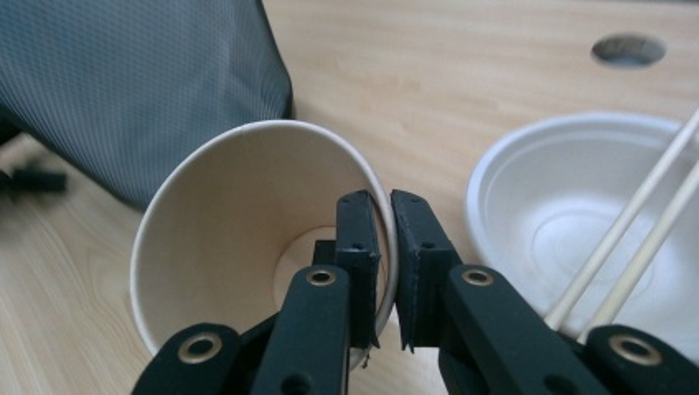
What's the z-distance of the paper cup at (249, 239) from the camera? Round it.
around 0.18 m
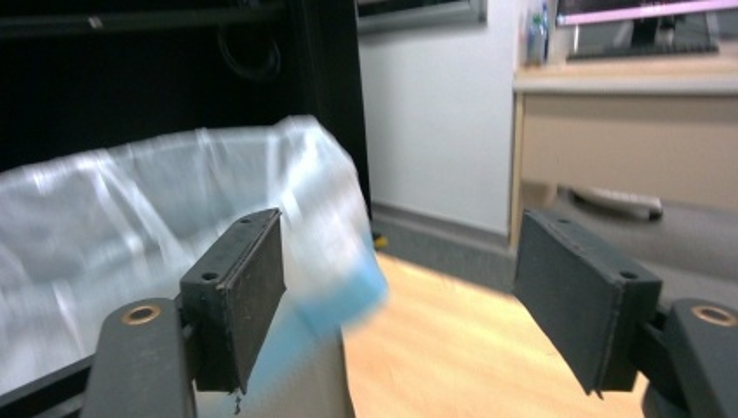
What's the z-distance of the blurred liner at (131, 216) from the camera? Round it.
around 0.29 m
